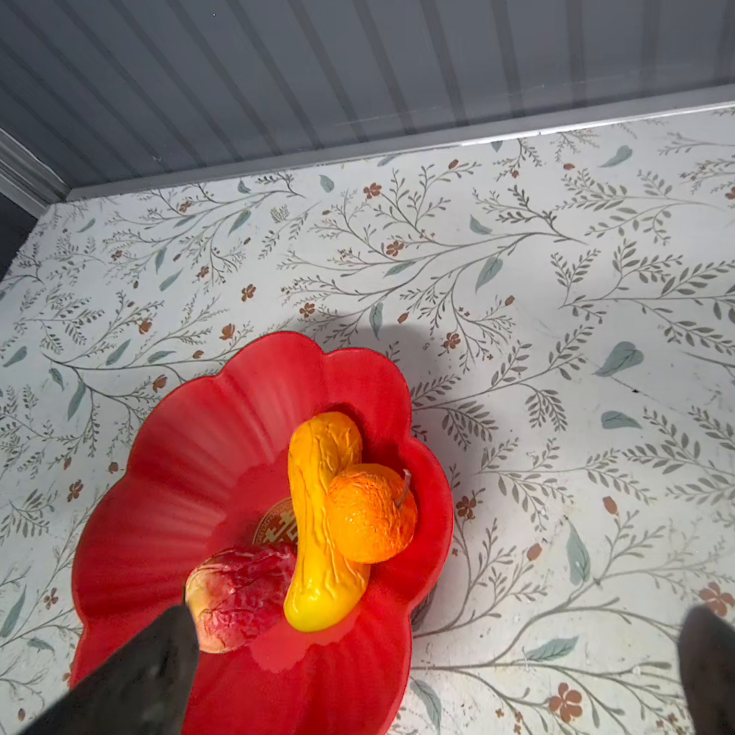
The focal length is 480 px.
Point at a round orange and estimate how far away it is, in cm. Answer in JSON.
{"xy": [371, 505], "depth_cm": 25.5}
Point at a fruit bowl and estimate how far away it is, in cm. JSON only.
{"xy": [294, 705], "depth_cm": 26.5}
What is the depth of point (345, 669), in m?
0.269
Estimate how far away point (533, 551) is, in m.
0.279
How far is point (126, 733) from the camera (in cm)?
7.0
